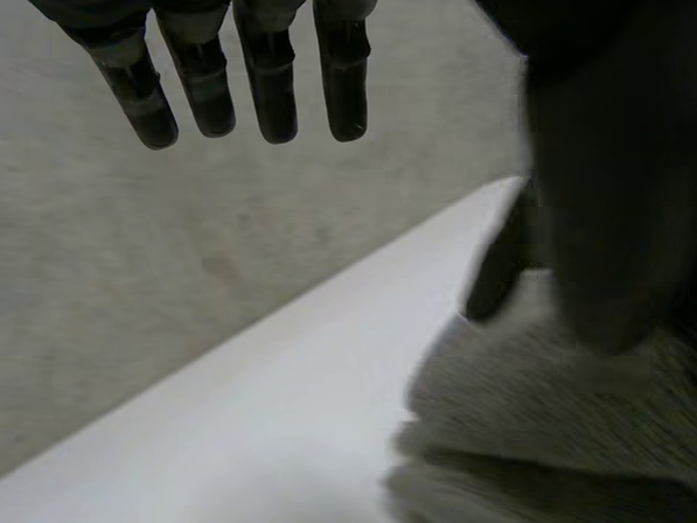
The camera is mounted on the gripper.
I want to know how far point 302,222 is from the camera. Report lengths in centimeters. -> 75.6 cm.
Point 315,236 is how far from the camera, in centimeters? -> 76.8 cm.
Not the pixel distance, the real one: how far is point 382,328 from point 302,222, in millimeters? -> 313 mm.
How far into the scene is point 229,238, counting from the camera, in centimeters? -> 68.8 cm.
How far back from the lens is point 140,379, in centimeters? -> 61.7 cm.
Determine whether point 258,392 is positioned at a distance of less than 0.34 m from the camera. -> Nope.
